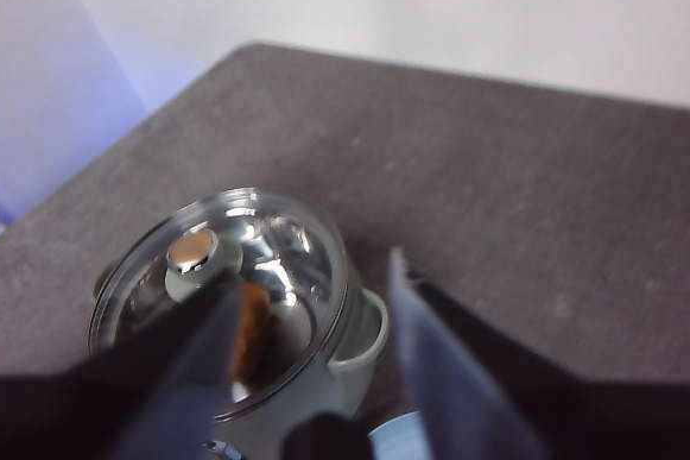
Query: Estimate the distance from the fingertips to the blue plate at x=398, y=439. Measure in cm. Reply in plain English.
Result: 39.0 centimeters from the fingertips.
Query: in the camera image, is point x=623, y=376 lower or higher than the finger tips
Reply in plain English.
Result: In the camera image, point x=623, y=376 appears lower than the finger tips.
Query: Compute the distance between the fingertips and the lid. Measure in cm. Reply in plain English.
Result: Looks like 43.0 centimeters.
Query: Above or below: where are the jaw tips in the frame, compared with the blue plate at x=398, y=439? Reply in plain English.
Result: The jaw tips appear above the blue plate at x=398, y=439 in the frame.
